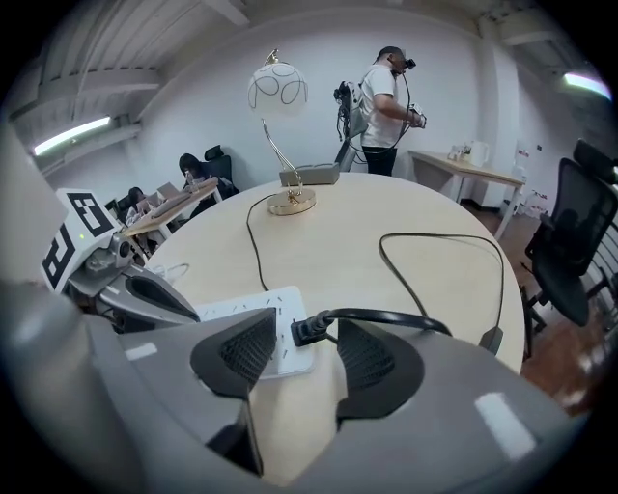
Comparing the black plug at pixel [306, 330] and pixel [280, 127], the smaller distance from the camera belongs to the black plug at pixel [306, 330].
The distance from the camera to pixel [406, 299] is 6in.
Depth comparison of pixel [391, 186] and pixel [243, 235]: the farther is pixel [391, 186].
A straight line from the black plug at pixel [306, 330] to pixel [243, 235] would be 11in long.
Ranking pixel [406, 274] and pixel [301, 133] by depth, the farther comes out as pixel [301, 133].
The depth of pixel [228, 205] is 21in.
